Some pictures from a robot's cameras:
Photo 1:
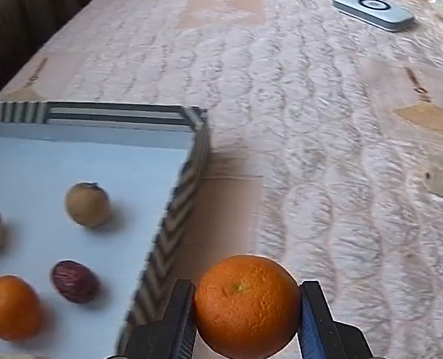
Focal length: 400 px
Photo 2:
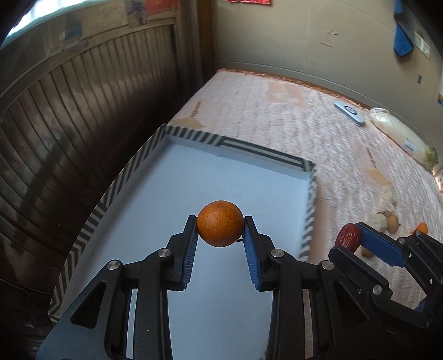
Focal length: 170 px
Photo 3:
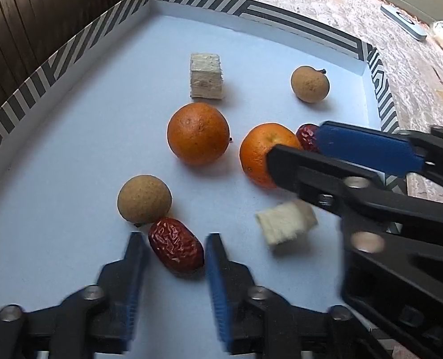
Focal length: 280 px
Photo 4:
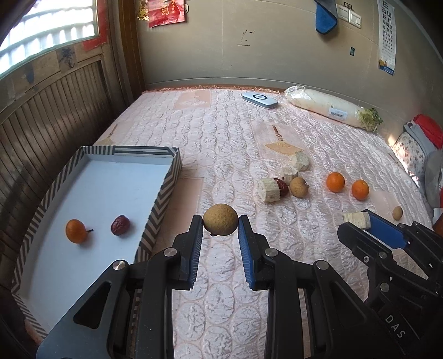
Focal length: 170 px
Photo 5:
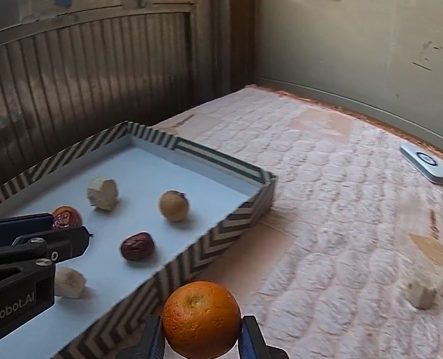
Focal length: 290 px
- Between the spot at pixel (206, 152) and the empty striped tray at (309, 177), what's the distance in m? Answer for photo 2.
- About 0.148 m
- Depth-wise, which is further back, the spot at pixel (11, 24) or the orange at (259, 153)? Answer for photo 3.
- The spot at pixel (11, 24)
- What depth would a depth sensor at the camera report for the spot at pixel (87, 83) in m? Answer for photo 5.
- About 0.447 m
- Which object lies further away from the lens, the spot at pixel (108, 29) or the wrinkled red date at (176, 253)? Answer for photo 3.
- The spot at pixel (108, 29)
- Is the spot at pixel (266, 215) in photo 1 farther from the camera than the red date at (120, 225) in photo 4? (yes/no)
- Yes
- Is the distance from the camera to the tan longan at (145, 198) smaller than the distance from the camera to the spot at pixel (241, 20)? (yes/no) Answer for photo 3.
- Yes
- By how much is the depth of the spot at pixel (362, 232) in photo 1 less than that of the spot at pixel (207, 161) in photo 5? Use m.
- 0.086 m
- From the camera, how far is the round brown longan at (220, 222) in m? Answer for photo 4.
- About 0.111 m
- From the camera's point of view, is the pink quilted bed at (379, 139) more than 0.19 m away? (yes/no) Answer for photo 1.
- Yes
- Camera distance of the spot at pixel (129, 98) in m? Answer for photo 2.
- About 0.319 m
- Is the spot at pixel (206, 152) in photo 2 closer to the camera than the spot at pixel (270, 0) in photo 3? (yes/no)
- Yes
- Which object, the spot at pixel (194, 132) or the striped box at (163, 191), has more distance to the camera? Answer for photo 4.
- The spot at pixel (194, 132)
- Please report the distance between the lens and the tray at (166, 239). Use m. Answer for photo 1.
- About 0.192 m
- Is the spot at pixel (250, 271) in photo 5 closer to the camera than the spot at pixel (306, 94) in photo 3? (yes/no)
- No
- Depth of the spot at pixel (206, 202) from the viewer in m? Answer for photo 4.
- About 0.218 m
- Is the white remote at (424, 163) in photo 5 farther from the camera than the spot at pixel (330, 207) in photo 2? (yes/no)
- Yes
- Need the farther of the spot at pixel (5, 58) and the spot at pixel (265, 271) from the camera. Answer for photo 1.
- The spot at pixel (5, 58)
